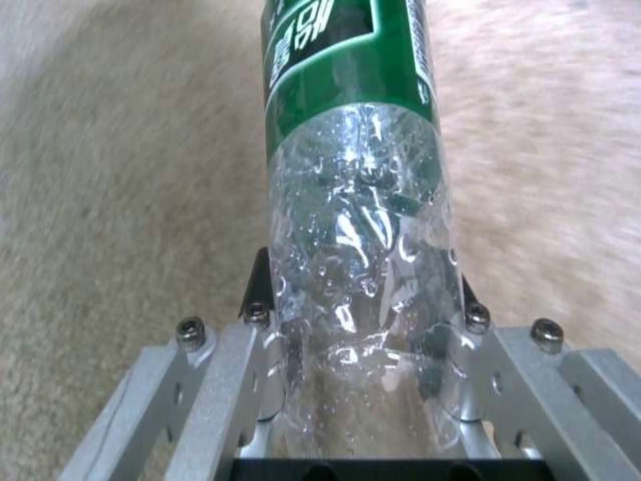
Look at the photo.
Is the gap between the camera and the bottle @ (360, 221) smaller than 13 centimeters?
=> Yep
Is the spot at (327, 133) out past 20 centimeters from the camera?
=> Nope
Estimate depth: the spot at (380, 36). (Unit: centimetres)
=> 9.4 centimeters
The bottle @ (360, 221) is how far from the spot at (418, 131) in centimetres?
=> 2.8 centimeters
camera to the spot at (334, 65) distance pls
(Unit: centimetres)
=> 9.3 centimeters
